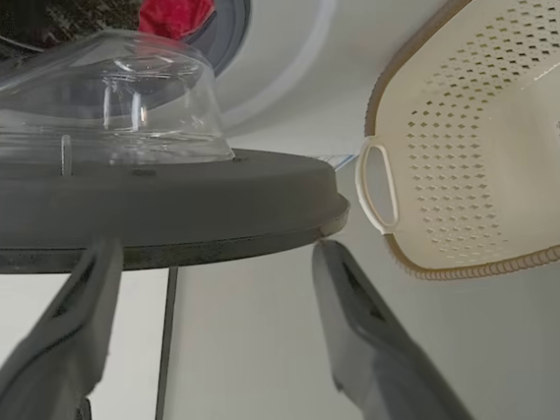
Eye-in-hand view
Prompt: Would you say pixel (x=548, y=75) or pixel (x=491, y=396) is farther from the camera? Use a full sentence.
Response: Of the pair pixel (x=548, y=75) and pixel (x=491, y=396), the one farther out is pixel (x=491, y=396).

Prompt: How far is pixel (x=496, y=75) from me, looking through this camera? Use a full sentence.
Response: Pixel (x=496, y=75) lies at roughly 53.7 centimeters from the camera.

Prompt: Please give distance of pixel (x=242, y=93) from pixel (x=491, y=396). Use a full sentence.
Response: Pixel (x=242, y=93) and pixel (x=491, y=396) sit about 44.7 centimeters from each other.

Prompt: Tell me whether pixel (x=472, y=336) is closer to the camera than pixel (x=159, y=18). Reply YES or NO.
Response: NO.

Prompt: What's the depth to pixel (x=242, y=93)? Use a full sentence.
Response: The estimated depth of pixel (x=242, y=93) from the camera is 58.1 centimeters.

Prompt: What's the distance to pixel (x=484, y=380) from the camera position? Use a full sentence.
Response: In this image, the depth of pixel (x=484, y=380) is roughly 60.5 centimeters.

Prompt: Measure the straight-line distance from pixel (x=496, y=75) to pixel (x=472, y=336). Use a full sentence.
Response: In the real scene, pixel (x=496, y=75) and pixel (x=472, y=336) are separated by 30.3 centimeters, point to point.

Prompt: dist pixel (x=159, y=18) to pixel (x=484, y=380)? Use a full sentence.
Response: Pixel (x=159, y=18) and pixel (x=484, y=380) sit about 55.6 centimeters from each other.

